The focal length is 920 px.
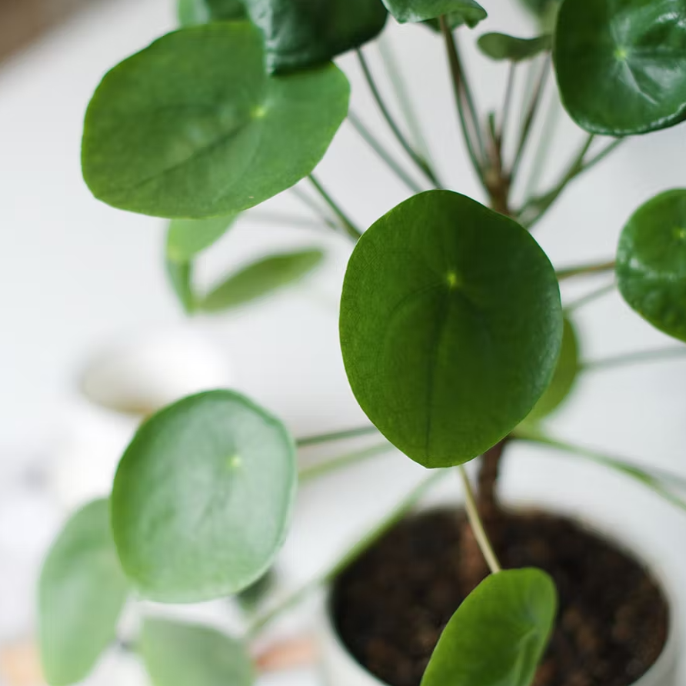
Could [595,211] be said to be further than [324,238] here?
No

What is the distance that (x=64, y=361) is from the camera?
3.52 feet

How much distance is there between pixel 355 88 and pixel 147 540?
19.9 inches

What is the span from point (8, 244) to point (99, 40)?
1.25ft

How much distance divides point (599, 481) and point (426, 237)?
604 mm

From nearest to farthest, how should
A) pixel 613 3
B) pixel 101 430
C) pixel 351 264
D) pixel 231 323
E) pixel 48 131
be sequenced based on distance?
pixel 351 264, pixel 613 3, pixel 101 430, pixel 231 323, pixel 48 131

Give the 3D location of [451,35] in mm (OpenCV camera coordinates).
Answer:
(49, -137, 415)

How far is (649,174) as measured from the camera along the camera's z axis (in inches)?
23.1

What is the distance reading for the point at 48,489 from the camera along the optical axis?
912 mm

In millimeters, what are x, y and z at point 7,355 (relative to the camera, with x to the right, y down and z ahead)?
(-400, 15, 1091)

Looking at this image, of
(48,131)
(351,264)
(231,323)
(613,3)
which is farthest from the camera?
(48,131)

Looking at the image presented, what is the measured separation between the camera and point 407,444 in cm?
33

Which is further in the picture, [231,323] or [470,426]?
[231,323]

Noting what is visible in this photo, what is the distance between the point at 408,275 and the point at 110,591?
0.97 ft

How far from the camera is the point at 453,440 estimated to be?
0.33m

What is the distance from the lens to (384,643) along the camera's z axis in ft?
1.88

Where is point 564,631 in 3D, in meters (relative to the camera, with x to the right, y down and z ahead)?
(0.14, 0.18, 0.58)

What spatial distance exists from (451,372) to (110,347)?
0.58 m

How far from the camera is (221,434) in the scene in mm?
462

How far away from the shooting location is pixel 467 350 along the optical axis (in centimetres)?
34

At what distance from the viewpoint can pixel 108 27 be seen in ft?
4.59

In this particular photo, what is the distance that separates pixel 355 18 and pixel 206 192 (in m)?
0.11

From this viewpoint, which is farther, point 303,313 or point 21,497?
point 303,313
